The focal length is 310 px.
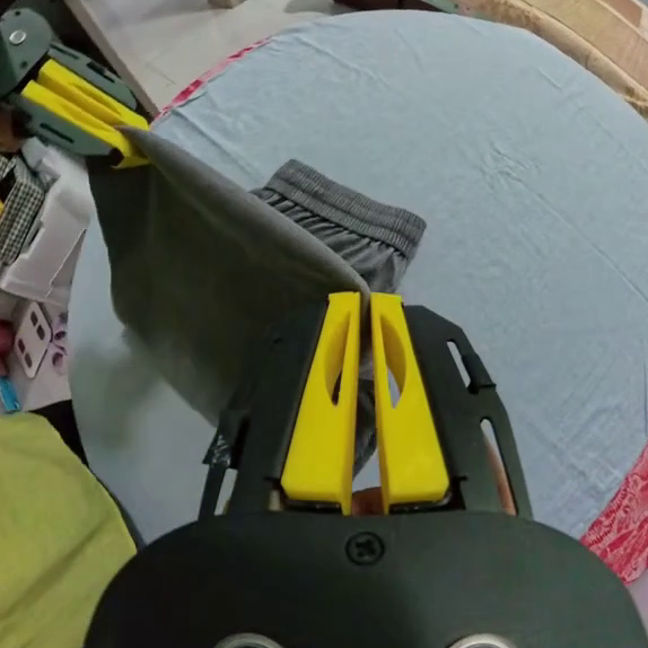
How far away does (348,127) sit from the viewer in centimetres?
38.3

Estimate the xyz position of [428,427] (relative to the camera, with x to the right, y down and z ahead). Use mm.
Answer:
(24, 25, 70)

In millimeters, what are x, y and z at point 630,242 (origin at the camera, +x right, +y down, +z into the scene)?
(456, -122, 317)

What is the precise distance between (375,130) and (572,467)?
1.742 feet

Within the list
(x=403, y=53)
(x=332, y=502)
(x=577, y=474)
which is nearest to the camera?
(x=332, y=502)

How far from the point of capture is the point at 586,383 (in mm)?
312

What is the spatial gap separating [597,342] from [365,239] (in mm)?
338

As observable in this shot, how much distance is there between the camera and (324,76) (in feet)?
1.305

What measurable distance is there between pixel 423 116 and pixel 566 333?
357 mm

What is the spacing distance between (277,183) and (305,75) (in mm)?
213

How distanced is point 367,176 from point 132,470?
19.78 inches

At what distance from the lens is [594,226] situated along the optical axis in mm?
329

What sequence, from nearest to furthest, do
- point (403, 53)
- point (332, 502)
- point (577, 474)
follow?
point (332, 502), point (577, 474), point (403, 53)

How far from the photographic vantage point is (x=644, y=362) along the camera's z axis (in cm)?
29.9

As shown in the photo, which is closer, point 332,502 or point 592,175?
point 332,502

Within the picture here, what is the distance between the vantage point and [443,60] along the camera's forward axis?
38.2cm

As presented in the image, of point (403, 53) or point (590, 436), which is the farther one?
point (403, 53)

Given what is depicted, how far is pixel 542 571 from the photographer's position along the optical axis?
3.6cm

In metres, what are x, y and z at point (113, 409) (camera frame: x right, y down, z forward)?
(-0.295, 0.117, 0.382)

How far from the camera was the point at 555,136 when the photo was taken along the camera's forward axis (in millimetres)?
348

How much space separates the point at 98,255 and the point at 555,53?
89.5cm

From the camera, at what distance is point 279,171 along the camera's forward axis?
377 millimetres
